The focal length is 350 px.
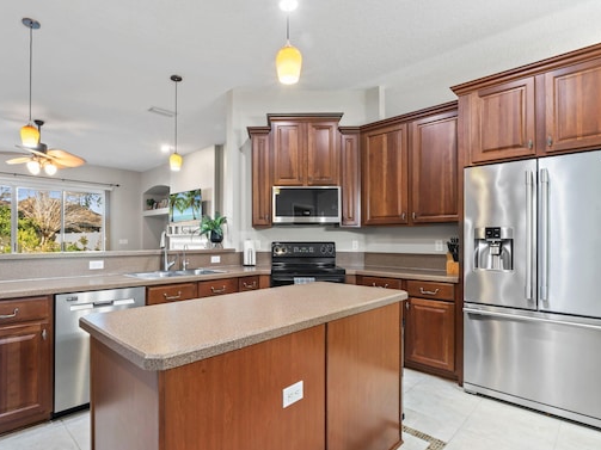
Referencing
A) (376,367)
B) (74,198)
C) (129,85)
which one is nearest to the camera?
(376,367)

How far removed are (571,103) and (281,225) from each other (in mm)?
2616

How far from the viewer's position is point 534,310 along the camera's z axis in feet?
8.16

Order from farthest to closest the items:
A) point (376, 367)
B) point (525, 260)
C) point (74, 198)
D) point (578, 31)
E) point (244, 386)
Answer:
1. point (74, 198)
2. point (578, 31)
3. point (525, 260)
4. point (376, 367)
5. point (244, 386)

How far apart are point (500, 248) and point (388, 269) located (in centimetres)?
127

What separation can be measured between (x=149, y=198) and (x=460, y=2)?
7.77 meters

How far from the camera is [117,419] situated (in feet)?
3.61

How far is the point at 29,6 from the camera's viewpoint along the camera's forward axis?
8.19 ft

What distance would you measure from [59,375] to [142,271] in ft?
3.89

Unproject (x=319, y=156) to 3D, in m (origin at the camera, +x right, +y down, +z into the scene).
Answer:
(0.19, -0.73, 3.80)

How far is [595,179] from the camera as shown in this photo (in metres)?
2.32

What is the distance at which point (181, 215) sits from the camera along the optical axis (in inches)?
272

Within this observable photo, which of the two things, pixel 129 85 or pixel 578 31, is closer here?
pixel 578 31

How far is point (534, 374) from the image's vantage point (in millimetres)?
2483

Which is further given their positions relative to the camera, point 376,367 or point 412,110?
point 412,110

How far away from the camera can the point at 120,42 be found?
3.03 m

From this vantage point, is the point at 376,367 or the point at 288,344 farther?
the point at 376,367

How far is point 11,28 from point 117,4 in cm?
105

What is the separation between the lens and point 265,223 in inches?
148

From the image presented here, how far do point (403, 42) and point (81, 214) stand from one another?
300 inches

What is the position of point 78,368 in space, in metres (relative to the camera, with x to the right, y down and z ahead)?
(-1.47, 0.95, 2.13)

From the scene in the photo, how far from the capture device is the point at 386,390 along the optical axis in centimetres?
182

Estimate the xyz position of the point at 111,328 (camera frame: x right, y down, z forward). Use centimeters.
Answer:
(-65, 36, 113)
